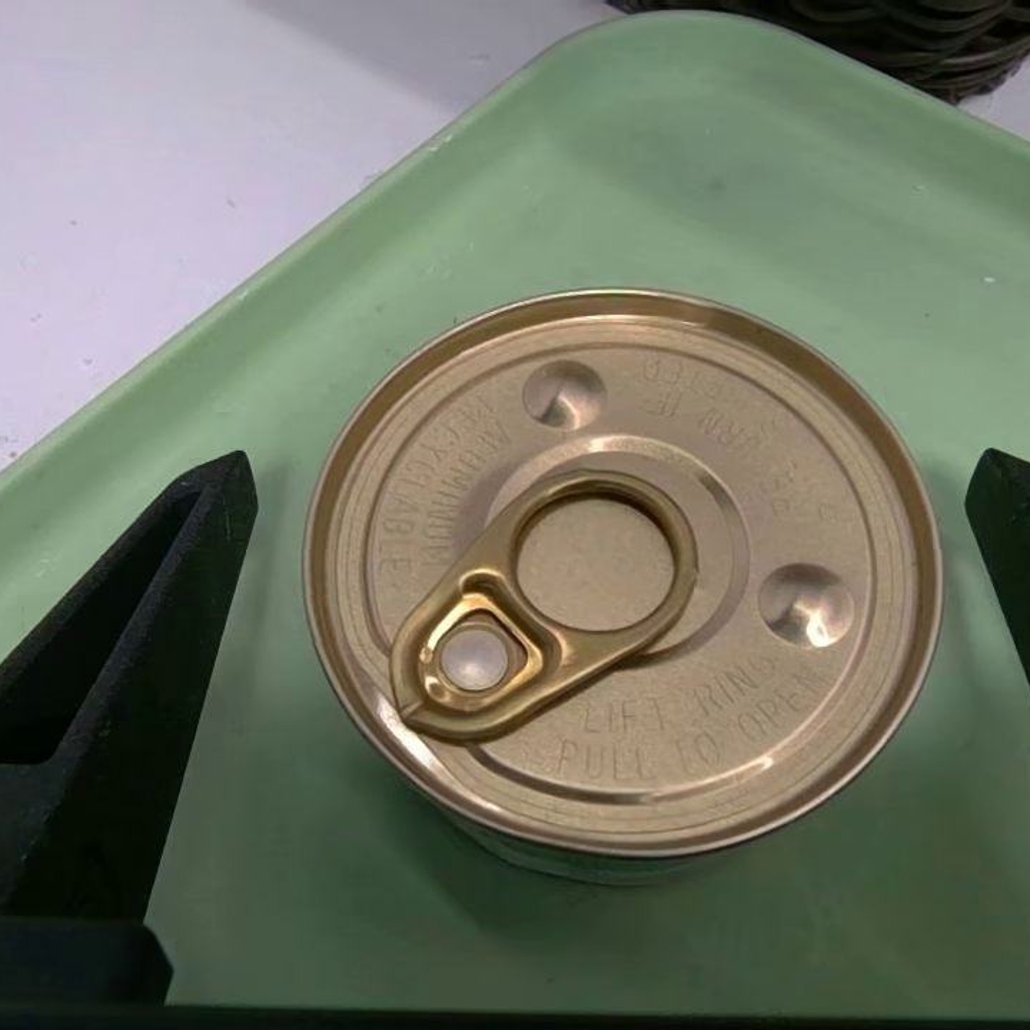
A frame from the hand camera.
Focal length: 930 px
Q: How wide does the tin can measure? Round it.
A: 7 cm
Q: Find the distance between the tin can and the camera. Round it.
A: 10 cm
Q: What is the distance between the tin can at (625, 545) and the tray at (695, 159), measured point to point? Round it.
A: 11 cm
